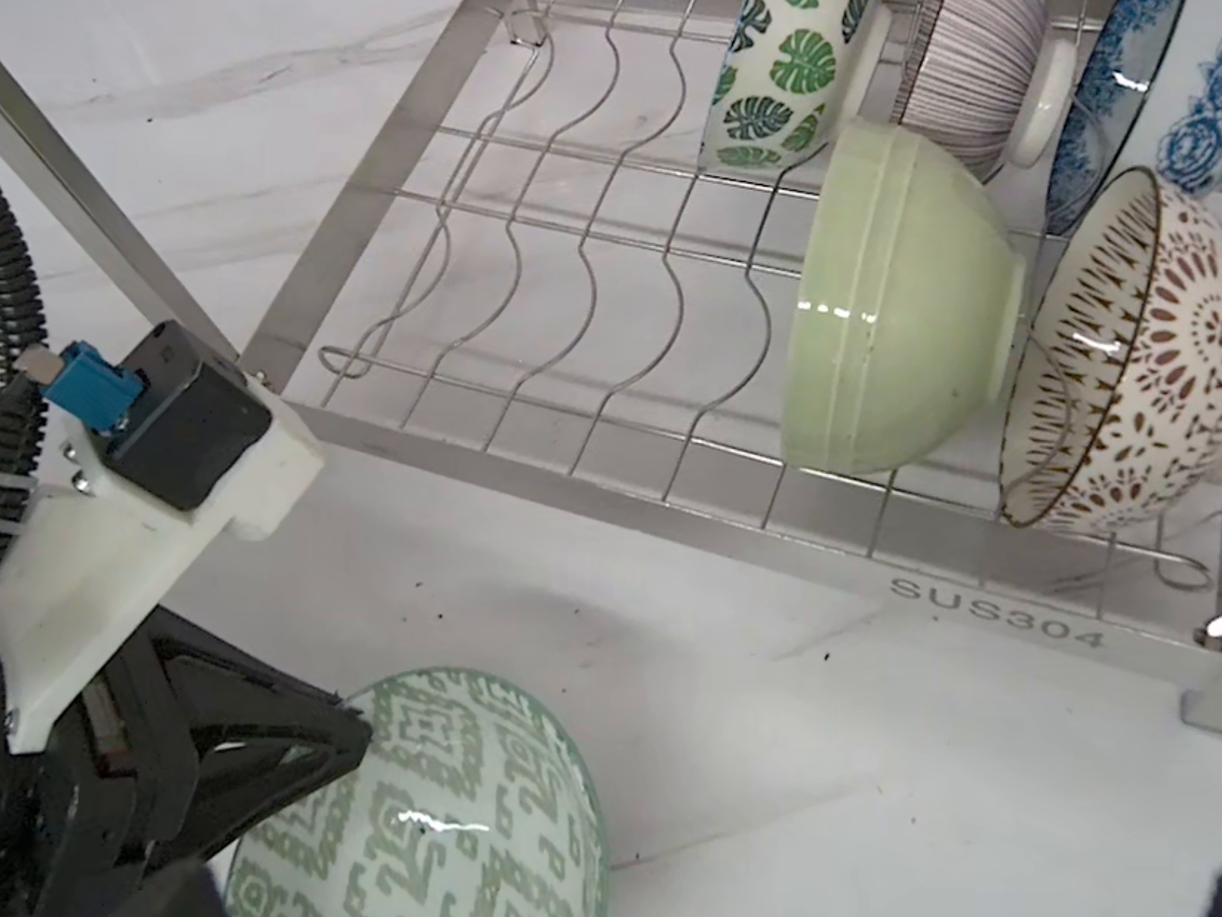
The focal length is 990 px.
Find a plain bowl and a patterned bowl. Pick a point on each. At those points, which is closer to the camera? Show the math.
Plain bowl: at (905, 314), depth ≈ 28.9 cm
Patterned bowl: at (421, 889), depth ≈ 32.1 cm
Compare the depths: 28.9 < 32.1
Closer to the camera: plain bowl
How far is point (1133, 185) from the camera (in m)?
0.316
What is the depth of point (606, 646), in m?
0.380
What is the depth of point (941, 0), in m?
0.353
